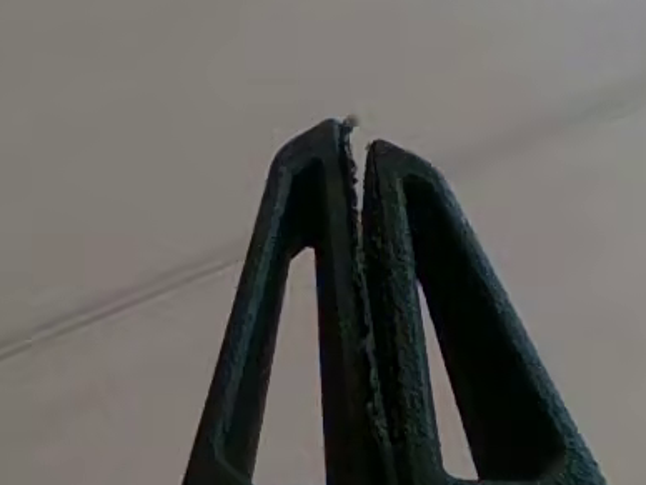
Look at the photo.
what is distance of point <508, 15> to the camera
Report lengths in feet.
5.1 feet
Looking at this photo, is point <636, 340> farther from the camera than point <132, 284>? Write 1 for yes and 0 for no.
1
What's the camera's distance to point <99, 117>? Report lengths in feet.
4.5 feet
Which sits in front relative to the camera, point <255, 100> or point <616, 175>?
point <255, 100>
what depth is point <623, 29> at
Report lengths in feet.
5.4 feet
